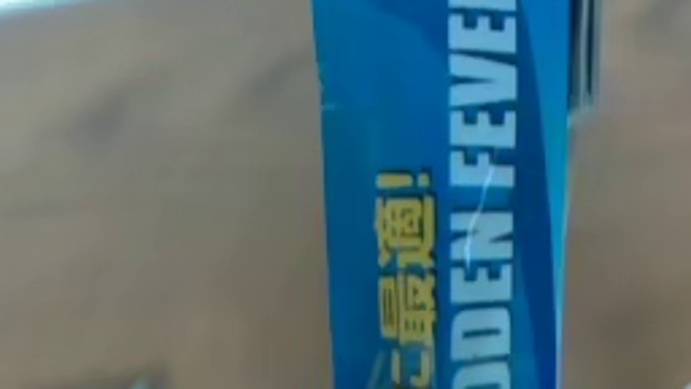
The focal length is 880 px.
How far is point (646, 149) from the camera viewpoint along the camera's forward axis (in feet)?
1.338

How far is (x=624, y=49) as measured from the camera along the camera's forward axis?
1.435 feet

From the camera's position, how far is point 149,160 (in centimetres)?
44.6

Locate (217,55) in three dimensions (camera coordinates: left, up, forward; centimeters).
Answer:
(6.6, 7.3, 47.3)

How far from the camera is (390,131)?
67 mm

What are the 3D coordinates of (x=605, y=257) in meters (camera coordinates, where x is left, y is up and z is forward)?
(-0.117, -0.028, 0.384)

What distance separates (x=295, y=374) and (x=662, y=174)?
19.2cm

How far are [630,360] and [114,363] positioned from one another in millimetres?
225

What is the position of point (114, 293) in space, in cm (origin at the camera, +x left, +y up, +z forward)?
(10.5, -4.6, 41.3)

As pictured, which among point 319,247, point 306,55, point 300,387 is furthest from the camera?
point 306,55

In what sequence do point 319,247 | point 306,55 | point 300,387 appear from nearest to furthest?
point 300,387
point 319,247
point 306,55

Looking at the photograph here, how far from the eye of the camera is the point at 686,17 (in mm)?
442

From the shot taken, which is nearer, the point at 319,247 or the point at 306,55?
the point at 319,247

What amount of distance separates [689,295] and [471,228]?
0.337 metres

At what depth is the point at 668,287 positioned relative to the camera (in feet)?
1.223

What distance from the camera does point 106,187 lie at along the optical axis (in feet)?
1.450

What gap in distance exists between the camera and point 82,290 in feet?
1.364

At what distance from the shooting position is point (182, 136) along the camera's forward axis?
1.479 feet

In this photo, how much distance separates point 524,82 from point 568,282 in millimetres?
333

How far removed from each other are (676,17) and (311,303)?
0.779 ft

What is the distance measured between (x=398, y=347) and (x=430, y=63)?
2.2cm
